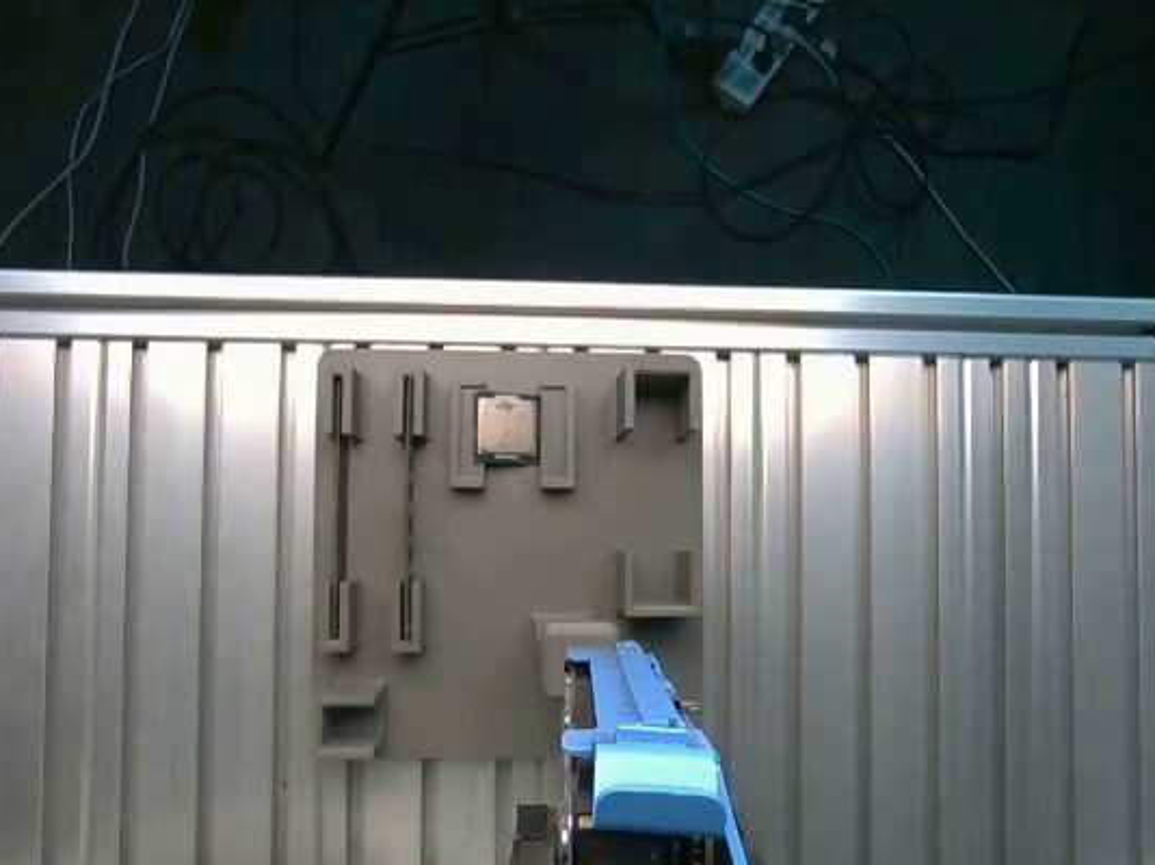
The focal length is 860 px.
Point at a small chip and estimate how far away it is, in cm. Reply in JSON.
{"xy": [507, 416], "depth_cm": 45.3}
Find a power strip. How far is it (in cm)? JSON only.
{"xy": [751, 63], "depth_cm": 133.4}
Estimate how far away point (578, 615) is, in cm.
45.9
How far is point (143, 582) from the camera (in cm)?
45.5
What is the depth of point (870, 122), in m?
1.350
